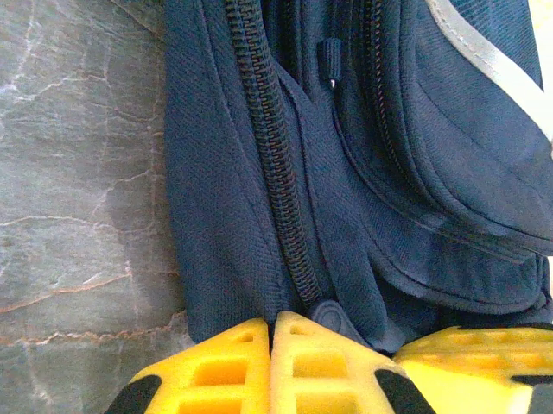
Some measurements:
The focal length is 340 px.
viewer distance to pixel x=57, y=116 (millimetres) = 91
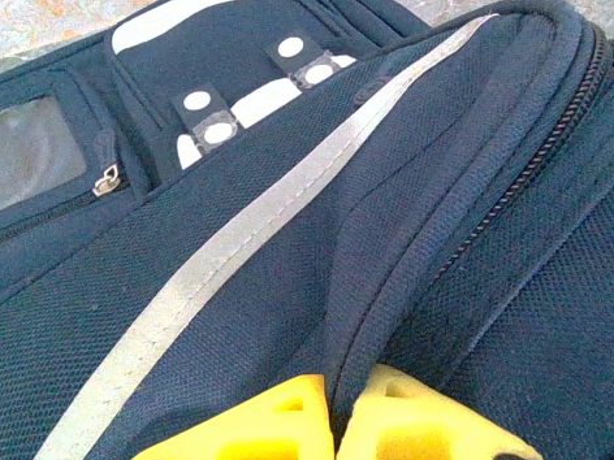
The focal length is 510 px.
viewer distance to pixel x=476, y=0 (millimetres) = 417
